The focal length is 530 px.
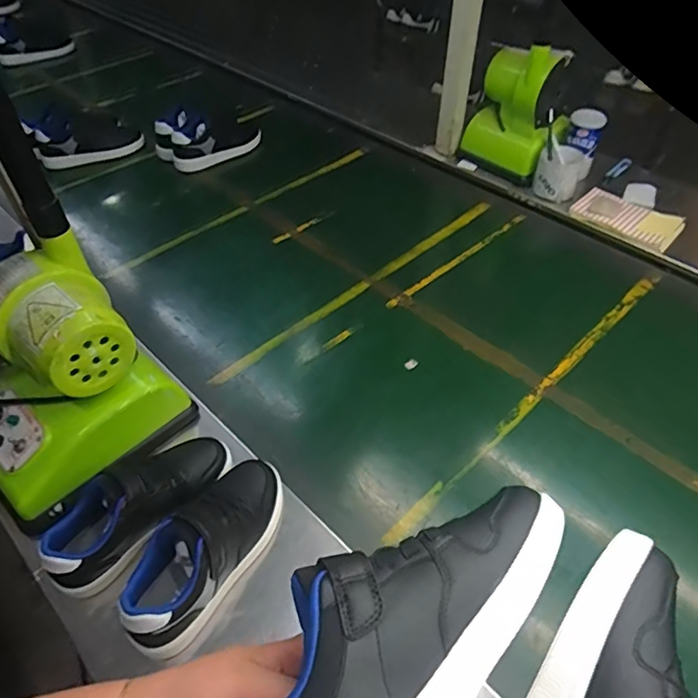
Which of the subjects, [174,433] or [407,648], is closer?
[407,648]

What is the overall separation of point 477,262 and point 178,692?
1106mm

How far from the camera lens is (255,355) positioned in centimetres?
82.8

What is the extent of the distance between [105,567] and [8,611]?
818mm

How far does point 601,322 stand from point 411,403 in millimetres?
354

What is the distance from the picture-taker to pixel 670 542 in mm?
629

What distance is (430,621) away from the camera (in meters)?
0.266

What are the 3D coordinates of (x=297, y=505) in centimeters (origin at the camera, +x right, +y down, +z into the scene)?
(-6.1, 18.7, 63.9)

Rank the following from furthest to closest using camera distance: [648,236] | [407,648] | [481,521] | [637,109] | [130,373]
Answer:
[637,109], [648,236], [130,373], [481,521], [407,648]

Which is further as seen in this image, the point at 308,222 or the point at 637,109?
the point at 637,109

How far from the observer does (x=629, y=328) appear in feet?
2.812

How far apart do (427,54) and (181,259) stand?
1.456 meters

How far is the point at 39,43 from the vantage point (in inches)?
64.30

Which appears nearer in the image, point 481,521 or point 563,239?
point 481,521

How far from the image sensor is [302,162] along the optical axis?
120.6 cm

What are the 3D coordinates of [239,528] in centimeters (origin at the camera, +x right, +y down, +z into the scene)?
(-11.5, 18.9, 56.2)

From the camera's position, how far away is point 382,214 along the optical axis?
3.694 ft

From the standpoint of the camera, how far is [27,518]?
1.962 ft

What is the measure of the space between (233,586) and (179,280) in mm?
570

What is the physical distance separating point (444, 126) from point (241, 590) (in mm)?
975

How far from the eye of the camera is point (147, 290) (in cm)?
93.7

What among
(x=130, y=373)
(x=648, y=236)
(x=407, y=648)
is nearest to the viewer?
(x=407, y=648)

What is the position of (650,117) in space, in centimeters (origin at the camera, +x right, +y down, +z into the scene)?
(95.4, -73.3, 169.0)
